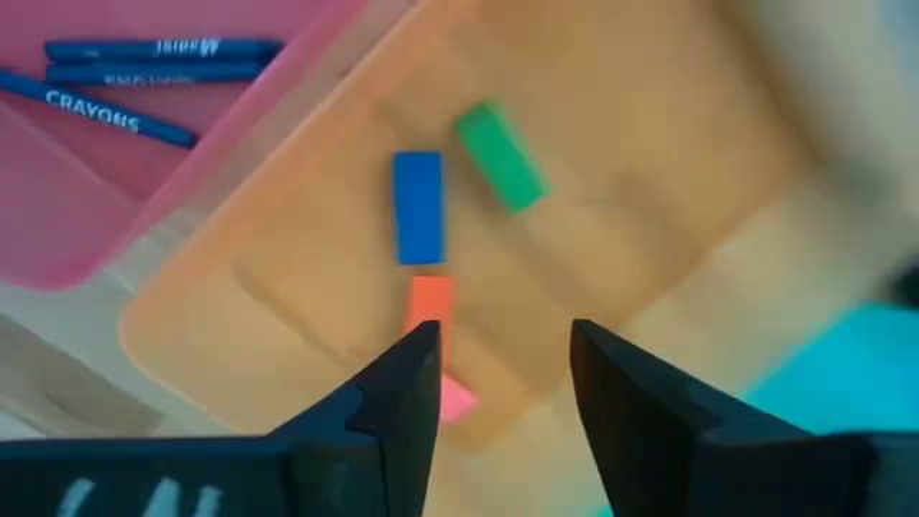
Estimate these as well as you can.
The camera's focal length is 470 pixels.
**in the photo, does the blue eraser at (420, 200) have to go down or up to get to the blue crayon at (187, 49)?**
up

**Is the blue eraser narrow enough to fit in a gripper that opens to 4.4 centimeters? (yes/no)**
yes

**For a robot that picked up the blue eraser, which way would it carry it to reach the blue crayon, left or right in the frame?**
left

